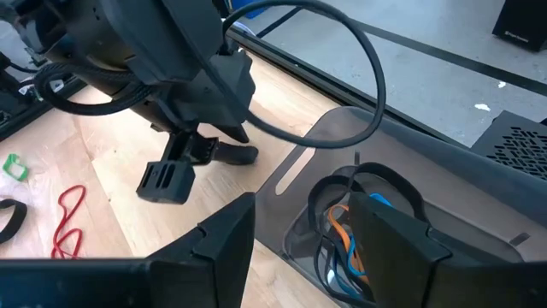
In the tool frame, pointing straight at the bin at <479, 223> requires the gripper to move down.
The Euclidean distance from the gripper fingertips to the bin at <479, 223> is 0.207 m.
